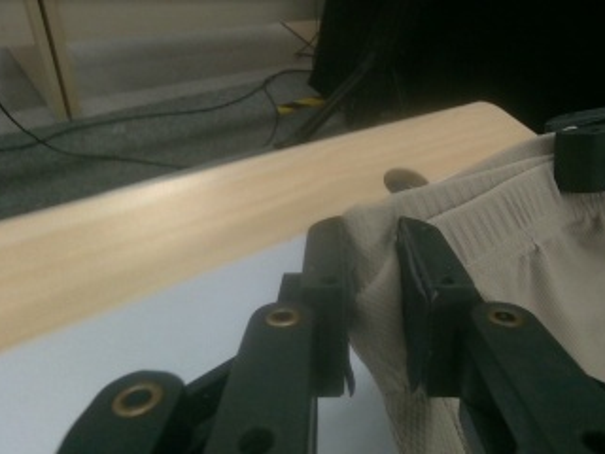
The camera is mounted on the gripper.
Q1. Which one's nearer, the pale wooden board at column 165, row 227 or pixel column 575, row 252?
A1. pixel column 575, row 252

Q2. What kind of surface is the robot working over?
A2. a light wood tabletop

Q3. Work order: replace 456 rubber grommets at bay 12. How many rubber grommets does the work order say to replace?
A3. The work order says to replace 456 rubber grommets.

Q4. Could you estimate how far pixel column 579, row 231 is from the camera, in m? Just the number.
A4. 0.151

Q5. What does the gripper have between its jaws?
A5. a piece of beige fabric

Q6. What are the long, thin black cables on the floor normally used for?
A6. They normally carry electrical power or data to equipment.

